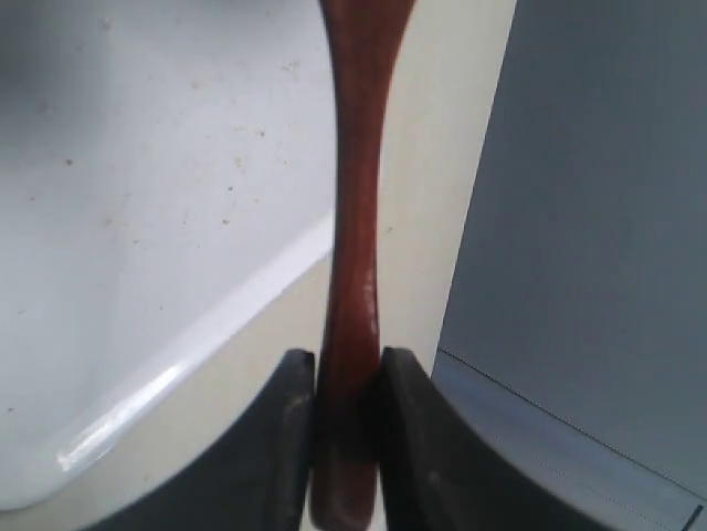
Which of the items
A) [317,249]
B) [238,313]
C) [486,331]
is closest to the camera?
[238,313]

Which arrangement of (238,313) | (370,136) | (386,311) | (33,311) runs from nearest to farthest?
(370,136) < (33,311) < (238,313) < (386,311)

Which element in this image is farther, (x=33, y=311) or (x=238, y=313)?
(x=238, y=313)

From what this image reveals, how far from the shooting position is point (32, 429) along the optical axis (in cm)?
20.5

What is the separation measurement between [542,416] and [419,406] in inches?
39.25

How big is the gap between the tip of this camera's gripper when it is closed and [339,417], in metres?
0.015

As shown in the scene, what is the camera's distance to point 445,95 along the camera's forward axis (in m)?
0.422

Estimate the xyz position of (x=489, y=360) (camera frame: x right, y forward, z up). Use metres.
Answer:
(0.254, 1.006, -0.215)

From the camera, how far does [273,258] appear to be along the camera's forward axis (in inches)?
11.64

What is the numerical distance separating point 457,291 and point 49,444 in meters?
0.834

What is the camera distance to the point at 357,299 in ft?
0.339

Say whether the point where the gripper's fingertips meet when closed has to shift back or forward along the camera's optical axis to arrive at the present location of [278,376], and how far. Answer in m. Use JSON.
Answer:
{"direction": "back", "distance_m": 0.020}

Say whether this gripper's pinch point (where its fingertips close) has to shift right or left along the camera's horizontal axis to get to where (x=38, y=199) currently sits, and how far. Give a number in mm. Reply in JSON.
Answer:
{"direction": "left", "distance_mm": 99}

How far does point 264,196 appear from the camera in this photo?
0.270 meters

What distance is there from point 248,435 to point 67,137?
0.448 feet

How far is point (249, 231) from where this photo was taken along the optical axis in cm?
27.0

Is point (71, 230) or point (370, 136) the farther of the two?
point (71, 230)

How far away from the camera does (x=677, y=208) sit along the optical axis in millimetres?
726

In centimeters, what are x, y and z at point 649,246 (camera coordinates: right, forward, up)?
(41.4, 76.6, -0.4)

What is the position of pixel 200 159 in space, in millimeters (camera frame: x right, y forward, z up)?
(-63, 226, 34)

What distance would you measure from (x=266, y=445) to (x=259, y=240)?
20.6cm

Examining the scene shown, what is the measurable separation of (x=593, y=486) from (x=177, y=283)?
3.247ft

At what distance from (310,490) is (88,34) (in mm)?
148

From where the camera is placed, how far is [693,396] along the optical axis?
817 mm

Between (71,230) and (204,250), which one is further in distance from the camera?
(204,250)

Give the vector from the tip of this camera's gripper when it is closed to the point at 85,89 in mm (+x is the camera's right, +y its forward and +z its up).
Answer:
(-85, 55, 81)

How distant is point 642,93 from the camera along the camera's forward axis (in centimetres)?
69.9
